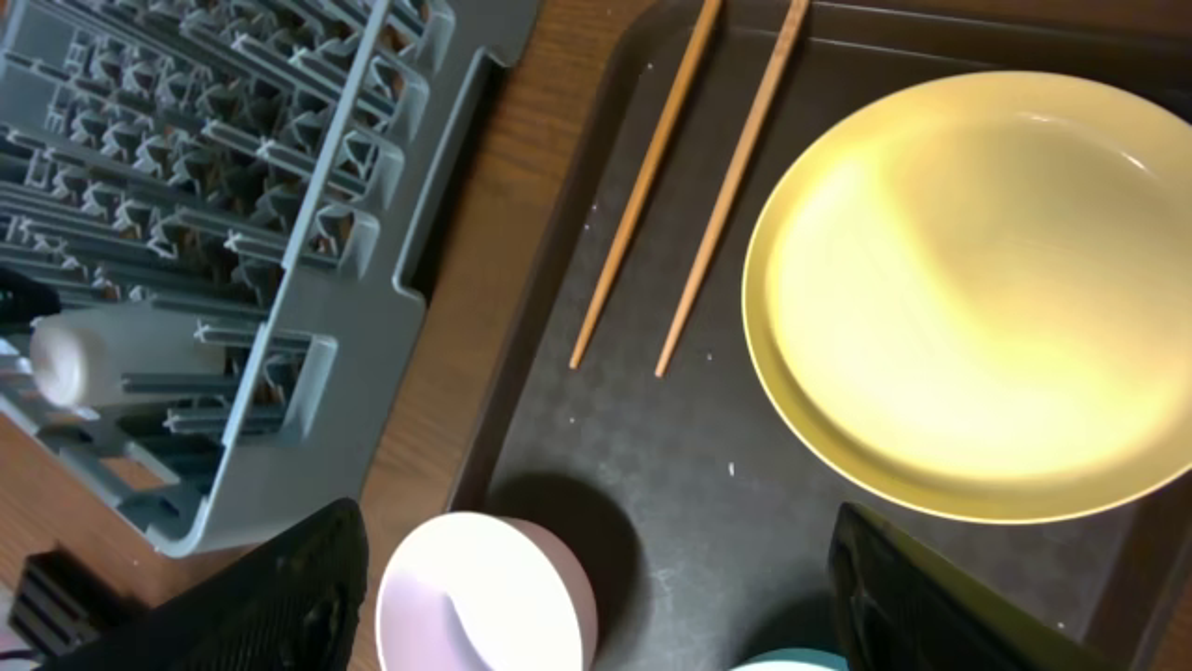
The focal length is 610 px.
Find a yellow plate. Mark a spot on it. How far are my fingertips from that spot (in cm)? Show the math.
Where the fingertips would meet: pixel (588, 555), depth ≈ 9.5 cm
Yellow plate: pixel (971, 261), depth ≈ 26.0 cm
Ahead = object depth − fingertip depth = 26.0 − 9.5 = 16.5 cm
Right of the fingertips ≈ 16.6 cm
Down from the fingertips ≈ -6.6 cm
Total distance = √(ahead² + right² + down²) = √(16.5² + 16.6² + (-6.6)²) = 24.3 cm
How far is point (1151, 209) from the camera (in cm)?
23.6
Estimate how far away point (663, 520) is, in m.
0.30
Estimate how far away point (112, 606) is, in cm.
47.7
